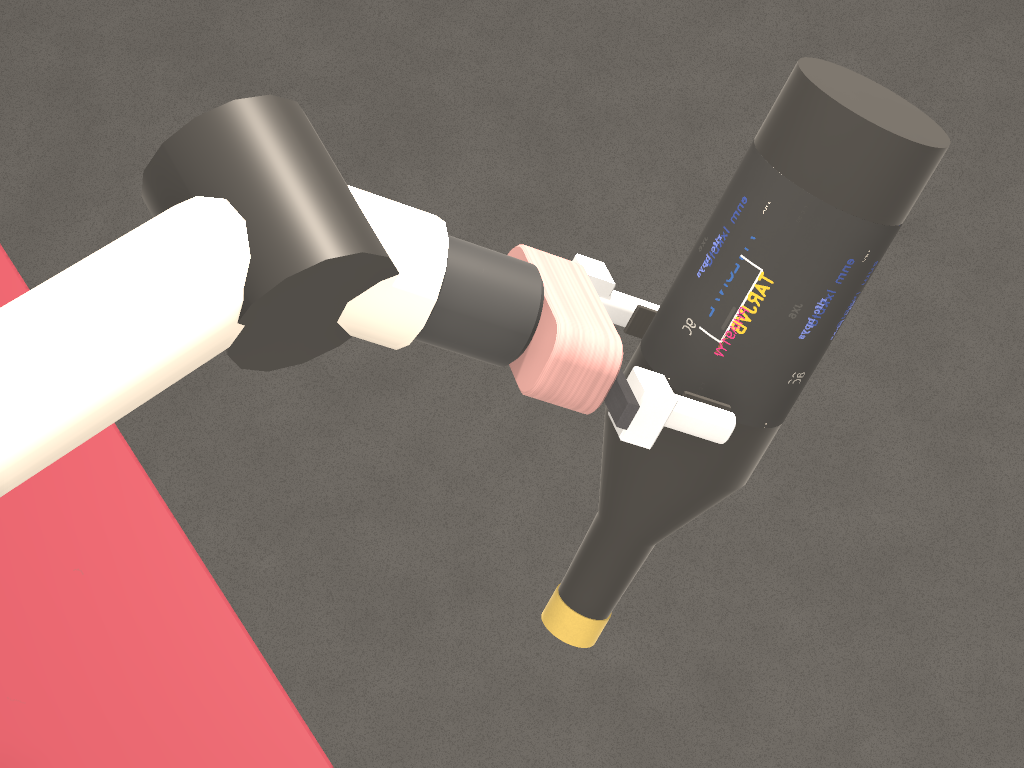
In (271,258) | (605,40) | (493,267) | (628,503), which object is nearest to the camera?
(271,258)

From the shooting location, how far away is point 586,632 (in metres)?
1.058

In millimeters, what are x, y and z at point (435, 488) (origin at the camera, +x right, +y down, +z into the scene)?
(-77, 105, 2198)

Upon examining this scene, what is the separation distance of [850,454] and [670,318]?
4.147 feet

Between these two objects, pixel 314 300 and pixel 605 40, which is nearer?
pixel 314 300

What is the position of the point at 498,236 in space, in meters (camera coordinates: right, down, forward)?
(-0.014, -0.157, 2.324)

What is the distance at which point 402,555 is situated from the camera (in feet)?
7.107

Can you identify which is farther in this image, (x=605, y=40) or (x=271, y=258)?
(x=605, y=40)

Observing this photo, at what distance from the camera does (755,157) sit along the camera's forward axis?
95.7 centimetres

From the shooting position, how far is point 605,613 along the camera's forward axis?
1057 mm

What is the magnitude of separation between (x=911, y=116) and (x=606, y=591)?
26.8cm

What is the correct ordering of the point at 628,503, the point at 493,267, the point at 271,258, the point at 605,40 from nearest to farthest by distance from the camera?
the point at 271,258, the point at 493,267, the point at 628,503, the point at 605,40

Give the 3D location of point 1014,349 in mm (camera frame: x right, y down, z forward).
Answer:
(523, -36, 2270)

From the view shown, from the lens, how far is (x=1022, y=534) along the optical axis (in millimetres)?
2180

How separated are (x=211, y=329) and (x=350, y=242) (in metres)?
0.067

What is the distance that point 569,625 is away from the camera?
3.466 ft

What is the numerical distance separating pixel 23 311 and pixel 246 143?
0.412ft

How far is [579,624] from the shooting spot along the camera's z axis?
3.463 ft

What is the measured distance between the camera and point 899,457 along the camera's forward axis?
7.270ft

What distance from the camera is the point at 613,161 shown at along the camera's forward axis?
7.761 feet

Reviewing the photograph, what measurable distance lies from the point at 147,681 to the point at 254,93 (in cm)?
135.1

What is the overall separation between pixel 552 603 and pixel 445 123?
1382mm

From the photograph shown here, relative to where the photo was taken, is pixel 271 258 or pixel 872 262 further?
pixel 872 262
